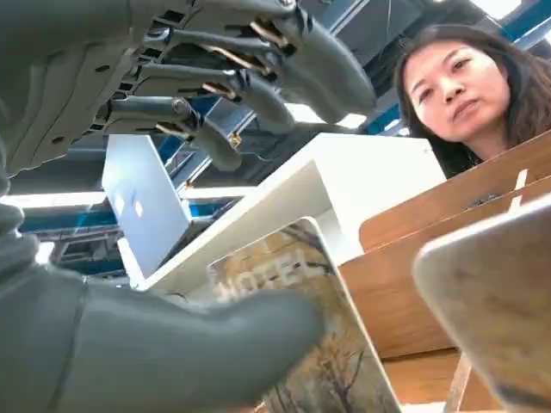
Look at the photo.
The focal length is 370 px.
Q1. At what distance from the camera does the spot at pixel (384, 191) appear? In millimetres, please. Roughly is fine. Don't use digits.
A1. three hundred eighteen millimetres

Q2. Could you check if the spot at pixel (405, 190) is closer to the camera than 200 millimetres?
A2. no

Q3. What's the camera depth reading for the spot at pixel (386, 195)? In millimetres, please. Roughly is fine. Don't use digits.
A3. three hundred eighteen millimetres

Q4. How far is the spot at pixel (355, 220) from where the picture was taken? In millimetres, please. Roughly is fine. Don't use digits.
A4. two hundred eighty-eight millimetres

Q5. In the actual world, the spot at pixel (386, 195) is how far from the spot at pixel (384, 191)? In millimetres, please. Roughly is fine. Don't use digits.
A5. four millimetres

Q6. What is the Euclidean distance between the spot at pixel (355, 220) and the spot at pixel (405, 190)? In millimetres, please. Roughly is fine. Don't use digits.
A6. seventy-six millimetres

